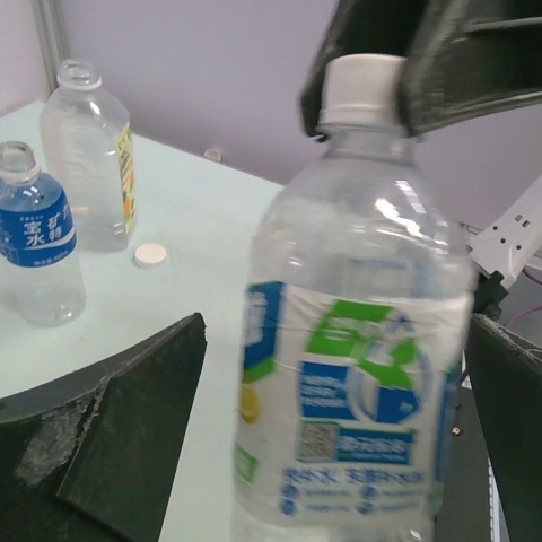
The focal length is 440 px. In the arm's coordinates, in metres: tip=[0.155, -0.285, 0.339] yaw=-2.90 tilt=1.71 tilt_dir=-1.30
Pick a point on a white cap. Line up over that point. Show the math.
White cap: pixel (360, 81)
Going straight down, the gripper lands at: (332, 326)
Gap right in the image ≈ -0.008 m, ignoring height (the point only appears right of the landing spot because of the viewpoint)
Gap up in the image ≈ 0.025 m
Image right, in the arm's axes = (cos(yaw), sin(yaw)) = (cos(-2.90), sin(-2.90)) = (-0.971, -0.239)
Image up, in the arm's axes = (-sin(yaw), cos(yaw)) = (0.239, -0.971)
Move = gap right * image right + gap up * image up = -0.008 * (-0.971, -0.239) + 0.025 * (0.239, -0.971) = (0.014, -0.022) m
Target = tip + move = (0.155, -0.285) + (0.014, -0.022) = (0.169, -0.307) m
Length of the move = sqrt(0.014^2 + (-0.022)^2) = 0.026 m
Lined up already (within 0.02 m)? 0.026 >= 0.02, so no
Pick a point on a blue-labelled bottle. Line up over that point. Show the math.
Blue-labelled bottle: pixel (26, 203)
Going straight down, the gripper lands at: (332, 326)
Gap right in the image ≈ -0.242 m
Gap up in the image ≈ 0.231 m
Image right, in the arm's axes = (cos(yaw), sin(yaw)) = (cos(-2.90), sin(-2.90)) = (-0.971, -0.239)
Image up, in the arm's axes = (-sin(yaw), cos(yaw)) = (0.239, -0.971)
Move = gap right * image right + gap up * image up = -0.242 * (-0.971, -0.239) + 0.231 * (0.239, -0.971) = (0.290, -0.166) m
Target = tip + move = (0.155, -0.285) + (0.290, -0.166) = (0.445, -0.451) m
Length of the move = sqrt(0.290^2 + (-0.166)^2) = 0.334 m
Lined up already (within 0.02 m)? 0.334 >= 0.02, so no
